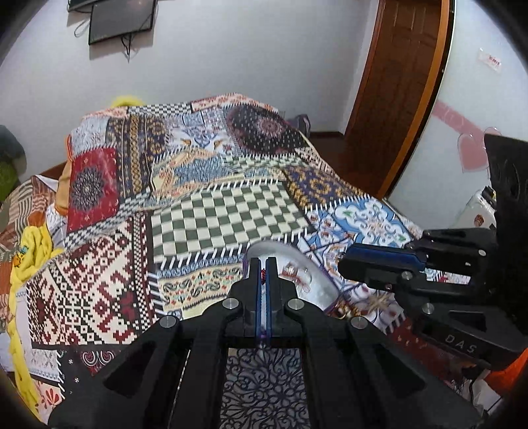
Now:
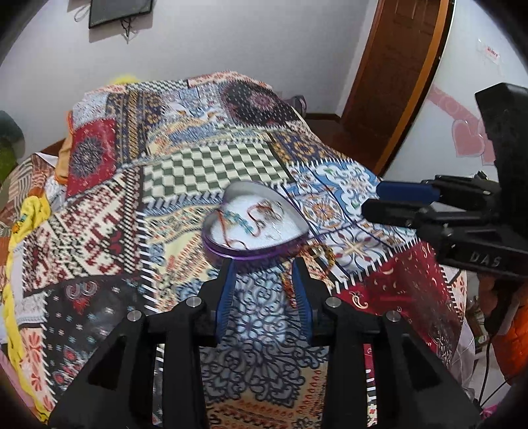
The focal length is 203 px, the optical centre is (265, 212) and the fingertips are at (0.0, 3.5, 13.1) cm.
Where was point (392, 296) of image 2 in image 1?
[415, 351]
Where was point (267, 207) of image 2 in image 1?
[293, 275]
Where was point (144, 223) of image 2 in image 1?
[158, 287]
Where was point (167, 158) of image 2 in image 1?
[176, 206]
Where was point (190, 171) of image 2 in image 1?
[203, 222]
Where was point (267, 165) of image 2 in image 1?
[284, 211]
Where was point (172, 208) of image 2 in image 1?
[187, 269]
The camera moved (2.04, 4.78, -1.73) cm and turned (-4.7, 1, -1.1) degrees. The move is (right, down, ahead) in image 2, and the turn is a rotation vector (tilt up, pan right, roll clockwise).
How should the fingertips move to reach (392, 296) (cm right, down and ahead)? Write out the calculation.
In image 1: (415, 351)
Lens distortion: too large to triangulate
Depth ≈ 14.9 cm
Right of the camera ≈ 11.8 cm
Down from the camera ≈ 7.7 cm
Offset = (right, down, depth) - fingertips = (11.8, 7.7, 14.9) - (0.0, 3.5, 13.1) = (11.8, 4.2, 1.8) cm
Between the fingers? no
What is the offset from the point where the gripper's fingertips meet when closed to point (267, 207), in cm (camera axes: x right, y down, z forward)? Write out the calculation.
In image 1: (293, 275)
Lens distortion: small
Without the rotation = (293, 275) rotated by (4.7, -1, 1.1) degrees = (288, 258)
Disparity in y = 258 - 207 = 51 px
Pixels from centre = 258 - 212 = 46 px
Depth = (focal length × move down - pixels from centre × move ahead) / disparity = (203 × 4.78 - 46 × (-1.73)) / 51 = (970.34 - (-79.58)) / 51 = 1049.92 / 51 = 20.6 cm
Right of the camera = (x - centre x) × depth / focal length = (267 - 265) × 20.6 / 203 = 0.2 cm
Down from the camera = (y - centre y) × depth / focal length = (207 - 212) × 20.6 / 203 = -0.5 cm
Offset = (right, down, depth) - fingertips = (0.2, -0.5, 20.6) - (0.0, 3.5, 13.1) = (0.2, -4.0, 7.5) cm
Between the fingers? no
